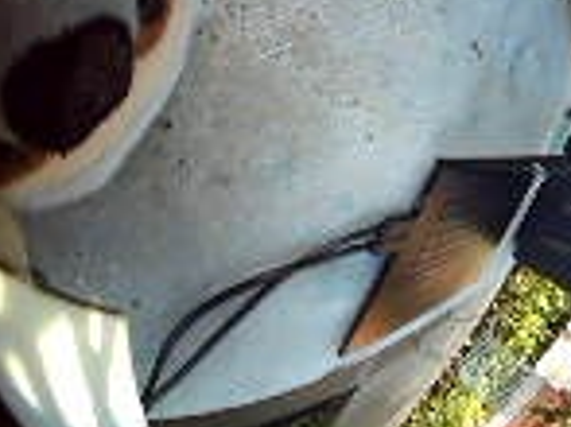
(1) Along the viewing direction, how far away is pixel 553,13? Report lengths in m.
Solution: 0.195 m.
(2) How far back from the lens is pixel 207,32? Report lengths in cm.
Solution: Roughly 10.8 cm from the viewpoint.
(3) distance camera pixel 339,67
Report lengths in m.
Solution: Estimated at 0.139 m.
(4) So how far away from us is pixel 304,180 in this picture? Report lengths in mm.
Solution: It's about 174 mm away.
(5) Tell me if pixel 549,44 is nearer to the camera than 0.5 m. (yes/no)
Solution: yes
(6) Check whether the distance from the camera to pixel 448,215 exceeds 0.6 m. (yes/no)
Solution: no
